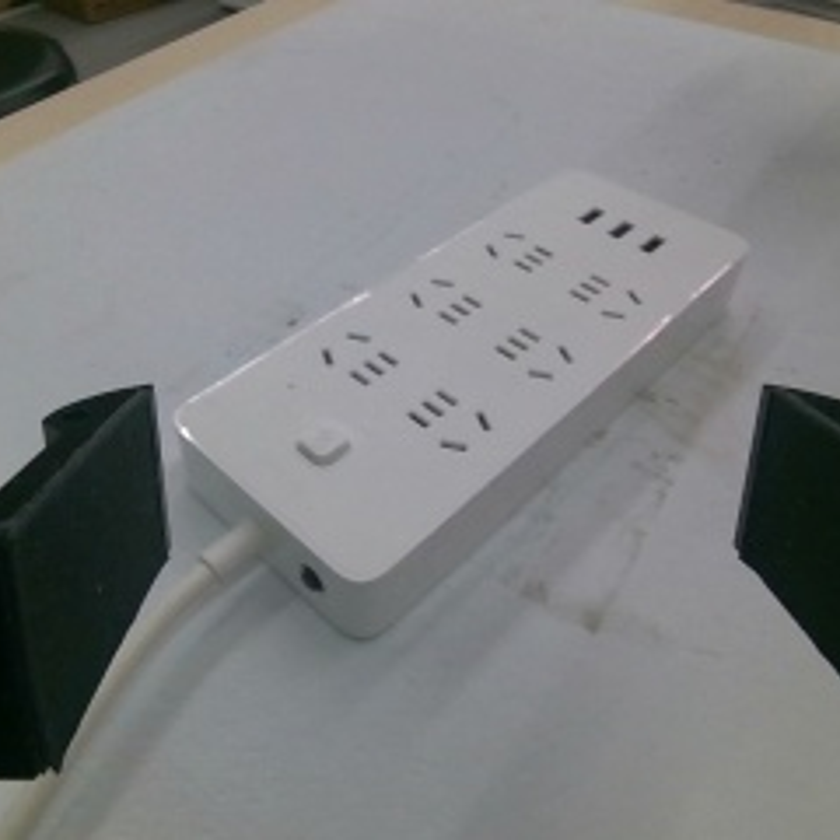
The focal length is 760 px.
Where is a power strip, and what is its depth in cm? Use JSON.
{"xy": [386, 432], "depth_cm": 22.5}
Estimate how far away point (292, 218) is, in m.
0.358
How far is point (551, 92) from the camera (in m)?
0.455
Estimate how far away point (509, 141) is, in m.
0.411
